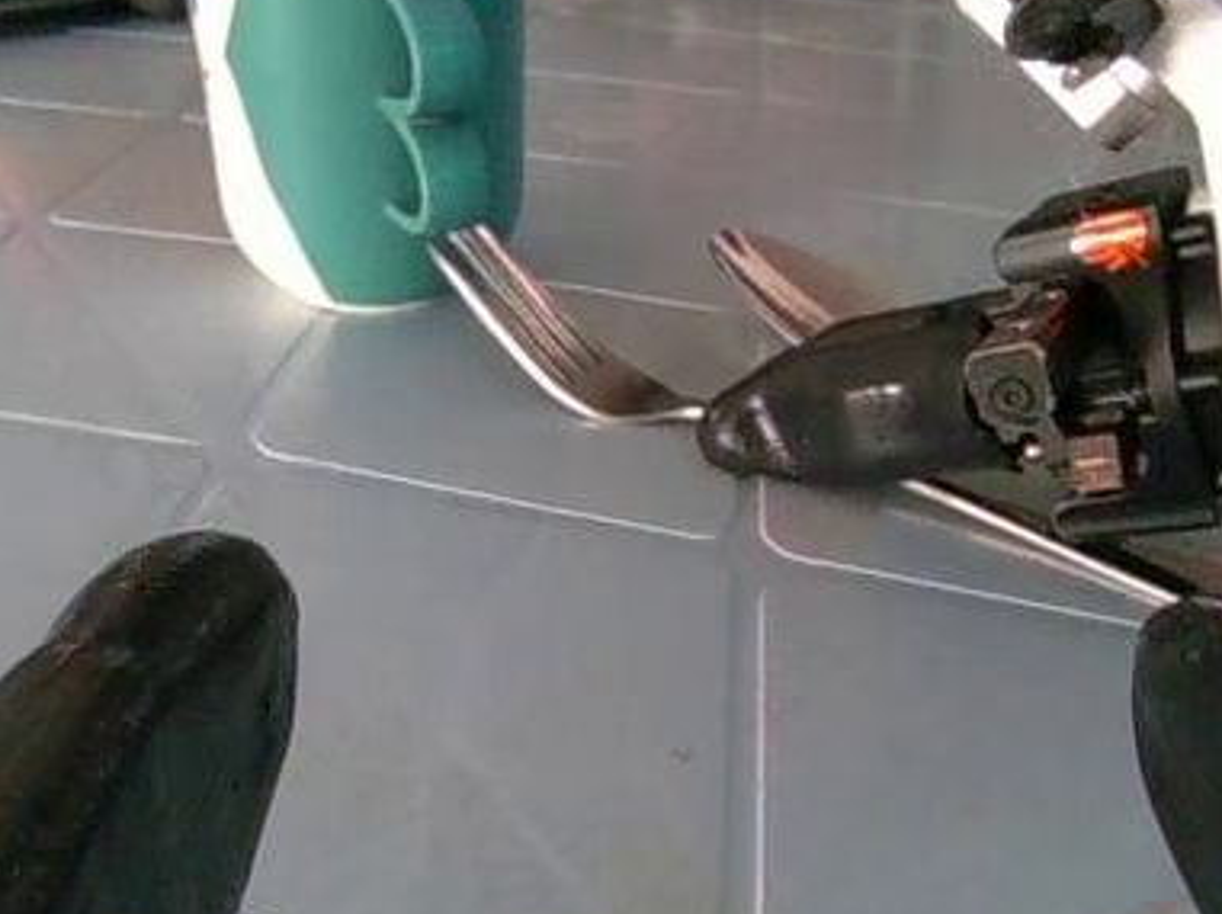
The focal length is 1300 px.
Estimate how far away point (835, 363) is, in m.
0.248
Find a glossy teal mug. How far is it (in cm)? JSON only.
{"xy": [357, 81], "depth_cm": 28.9}
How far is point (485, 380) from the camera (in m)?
0.297
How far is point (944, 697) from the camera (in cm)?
21.0
